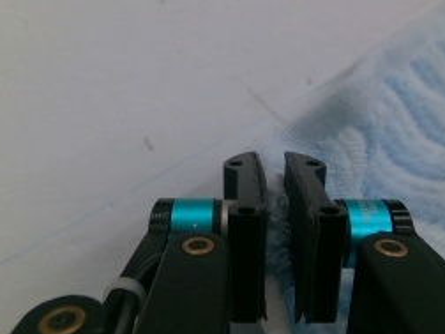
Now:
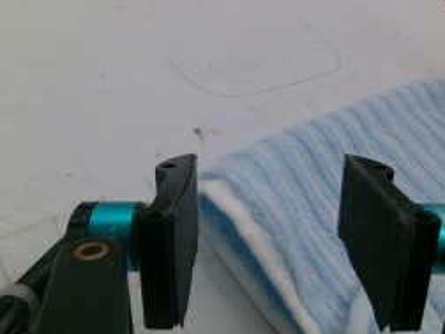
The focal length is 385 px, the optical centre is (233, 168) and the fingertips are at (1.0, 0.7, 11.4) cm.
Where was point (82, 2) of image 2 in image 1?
[110, 5]
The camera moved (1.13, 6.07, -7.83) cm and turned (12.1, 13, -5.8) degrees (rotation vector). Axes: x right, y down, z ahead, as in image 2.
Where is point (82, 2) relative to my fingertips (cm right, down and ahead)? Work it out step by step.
Same point in image 1: (110, 5)
Lens distortion: small
With the camera's turn undone = (110, 5) rotated by (-12.1, -13, 5.8) degrees = (32, 67)
Shift in y = 67 − 2 = 65 px
Pixels from centre = 67 − 168 = -101 px
Depth = (focal length × move down − pixels from centre × move ahead) ÷ shift = (385 × 6.07 − (-101) × (-7.83)) ÷ 65 = (2336.95 − 790.83) ÷ 65 = 1546.12 ÷ 65 = 23.8 cm
Right of the camera = (x − centre x) × depth ÷ focal length = (82 − 233) × 23.8 ÷ 385 = -9.3 cm
Down from the camera = (y − centre y) × depth ÷ focal length = (2 − 168) × 23.8 ÷ 385 = -10.3 cm
Offset = (right, down, depth) − fingertips = (-9.3, -10.3, 23.8) − (1.0, 0.7, 11.4) = (-10.3, -11.0, 12.4) cm
Between the fingers? no
